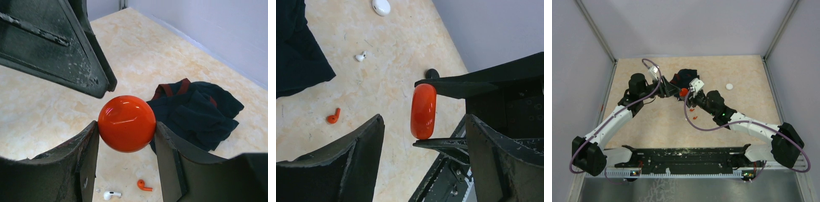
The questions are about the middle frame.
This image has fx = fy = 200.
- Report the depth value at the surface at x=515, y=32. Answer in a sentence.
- I'd estimate 65.3 cm.
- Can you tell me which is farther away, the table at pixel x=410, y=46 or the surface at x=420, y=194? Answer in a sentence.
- It would be the table at pixel x=410, y=46.
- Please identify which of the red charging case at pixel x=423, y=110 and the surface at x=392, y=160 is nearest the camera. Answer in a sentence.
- Pretty sure it's the red charging case at pixel x=423, y=110.
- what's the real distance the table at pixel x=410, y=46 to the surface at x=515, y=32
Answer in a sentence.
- They're about 37.9 cm apart.
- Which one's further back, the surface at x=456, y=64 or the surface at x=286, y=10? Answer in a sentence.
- It's the surface at x=456, y=64.
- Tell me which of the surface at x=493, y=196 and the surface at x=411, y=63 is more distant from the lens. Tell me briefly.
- the surface at x=411, y=63
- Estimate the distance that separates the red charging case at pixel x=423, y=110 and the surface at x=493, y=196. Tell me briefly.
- Around 8.4 cm.
